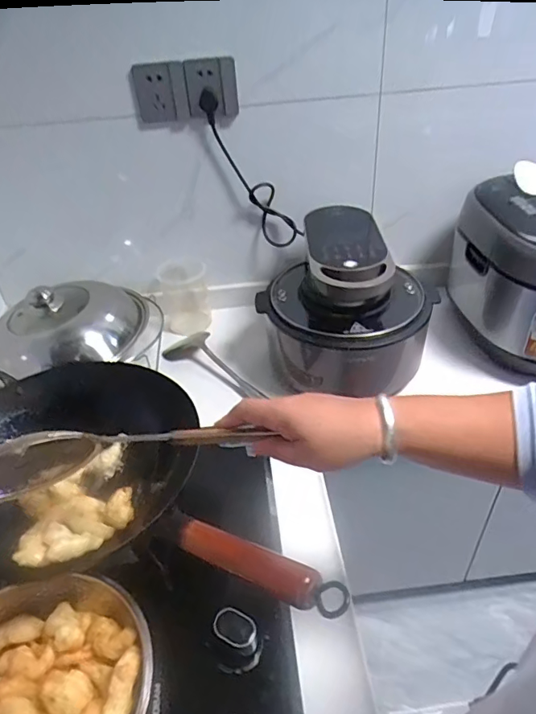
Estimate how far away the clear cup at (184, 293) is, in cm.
106.7
